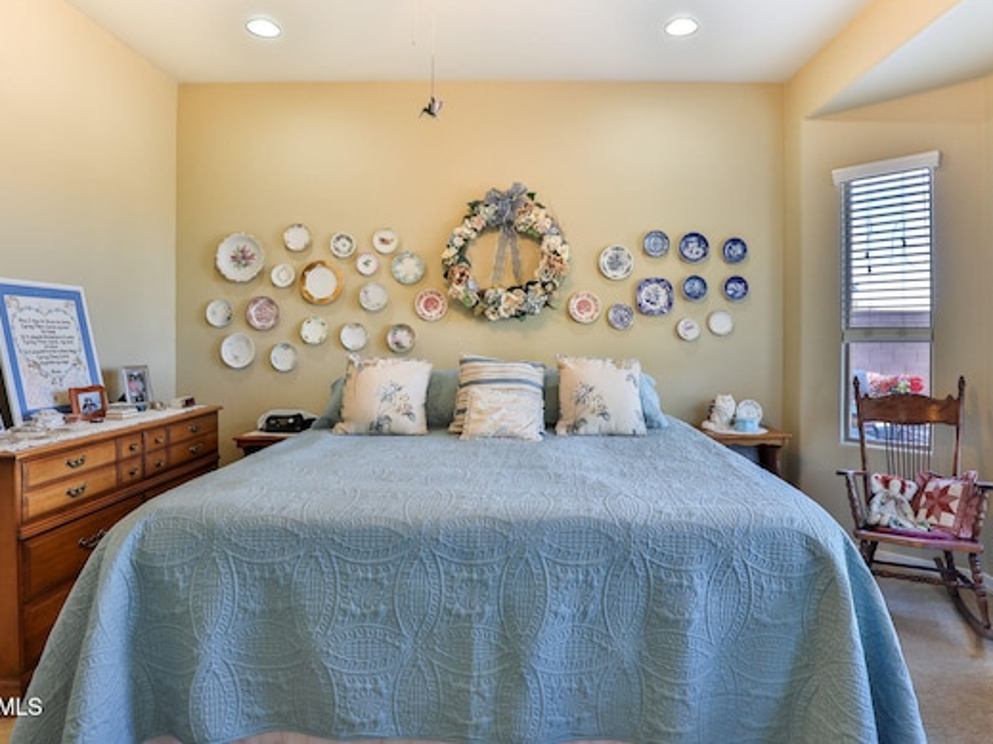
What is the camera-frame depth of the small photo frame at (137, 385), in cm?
274.8
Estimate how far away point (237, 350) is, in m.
3.217
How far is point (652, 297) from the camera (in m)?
3.178
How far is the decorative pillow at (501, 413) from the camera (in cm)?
250.6
